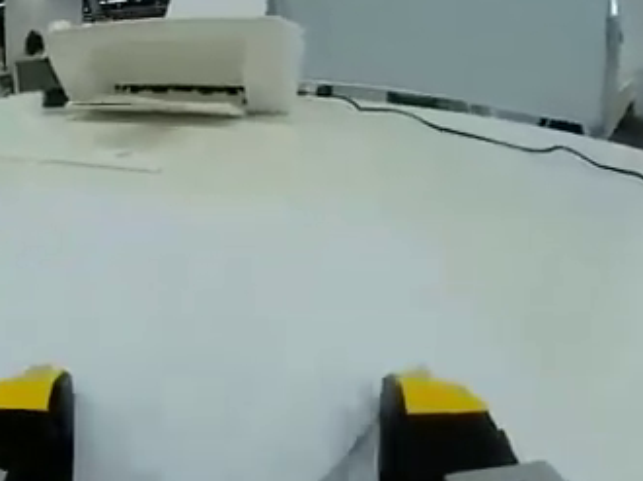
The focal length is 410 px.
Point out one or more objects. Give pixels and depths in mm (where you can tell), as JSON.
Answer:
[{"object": "white printer", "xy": [176, 59], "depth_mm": 560}, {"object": "flat white sheet", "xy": [186, 474], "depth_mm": 92}, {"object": "white table", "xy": [575, 289]}, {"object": "black cable", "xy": [534, 148]}]

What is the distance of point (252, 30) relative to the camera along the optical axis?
50.5 centimetres

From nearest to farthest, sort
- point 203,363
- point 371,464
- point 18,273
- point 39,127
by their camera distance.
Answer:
1. point 371,464
2. point 203,363
3. point 18,273
4. point 39,127

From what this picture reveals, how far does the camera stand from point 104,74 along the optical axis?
1.868 ft

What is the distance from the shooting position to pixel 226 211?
255mm

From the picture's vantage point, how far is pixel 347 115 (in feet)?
2.135

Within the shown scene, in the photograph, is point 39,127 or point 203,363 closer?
point 203,363

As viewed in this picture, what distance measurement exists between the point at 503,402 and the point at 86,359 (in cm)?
14.5

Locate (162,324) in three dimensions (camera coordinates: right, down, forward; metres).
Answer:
(-0.060, 0.033, 0.148)

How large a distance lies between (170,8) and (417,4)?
1.833ft

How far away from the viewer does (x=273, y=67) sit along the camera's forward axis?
552 mm

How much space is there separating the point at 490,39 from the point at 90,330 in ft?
3.194

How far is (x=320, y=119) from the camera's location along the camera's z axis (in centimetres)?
59.5

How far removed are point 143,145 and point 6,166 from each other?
0.149 metres

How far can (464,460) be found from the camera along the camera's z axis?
0.075 m

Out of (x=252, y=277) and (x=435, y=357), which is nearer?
(x=435, y=357)

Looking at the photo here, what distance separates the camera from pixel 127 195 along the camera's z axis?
0.264 metres

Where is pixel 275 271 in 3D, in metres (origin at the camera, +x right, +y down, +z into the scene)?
(-0.021, 0.015, 0.194)
